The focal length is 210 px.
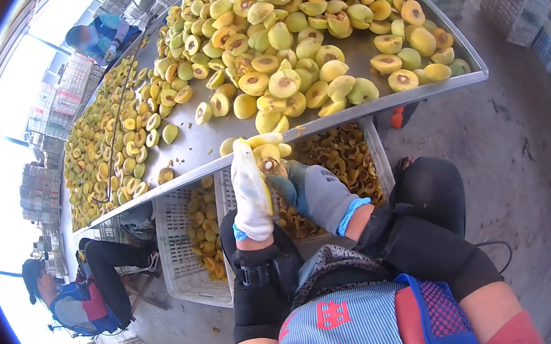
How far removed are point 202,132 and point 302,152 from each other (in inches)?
12.90

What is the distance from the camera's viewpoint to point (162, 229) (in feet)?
2.403

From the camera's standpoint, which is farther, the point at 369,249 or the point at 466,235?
the point at 466,235

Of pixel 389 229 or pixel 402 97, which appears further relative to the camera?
pixel 402 97

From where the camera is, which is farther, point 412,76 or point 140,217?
point 140,217

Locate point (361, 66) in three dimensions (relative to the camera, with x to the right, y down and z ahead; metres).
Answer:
(0.209, -0.263, 0.438)

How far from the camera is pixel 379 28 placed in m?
0.347

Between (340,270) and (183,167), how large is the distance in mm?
462

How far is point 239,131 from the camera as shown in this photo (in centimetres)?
48.5

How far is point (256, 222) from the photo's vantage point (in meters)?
0.289

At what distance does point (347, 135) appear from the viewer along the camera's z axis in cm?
63.6

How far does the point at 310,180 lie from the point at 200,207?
27.46 inches

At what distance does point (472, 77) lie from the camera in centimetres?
23.5

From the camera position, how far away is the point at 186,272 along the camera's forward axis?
2.552 ft

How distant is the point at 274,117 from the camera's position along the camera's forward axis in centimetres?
40.5

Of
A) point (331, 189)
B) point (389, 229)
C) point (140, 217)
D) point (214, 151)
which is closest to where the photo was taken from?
point (389, 229)

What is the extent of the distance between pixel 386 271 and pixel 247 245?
0.247m

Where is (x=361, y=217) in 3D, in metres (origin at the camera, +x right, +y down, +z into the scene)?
(0.115, 0.061, 0.259)

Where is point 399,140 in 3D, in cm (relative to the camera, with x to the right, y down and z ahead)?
(46.8, -11.9, 68.5)

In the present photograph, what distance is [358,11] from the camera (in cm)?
33.0

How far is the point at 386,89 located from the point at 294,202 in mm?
317

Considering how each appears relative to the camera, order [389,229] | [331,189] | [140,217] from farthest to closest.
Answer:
1. [140,217]
2. [331,189]
3. [389,229]

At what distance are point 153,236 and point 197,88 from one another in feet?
2.300
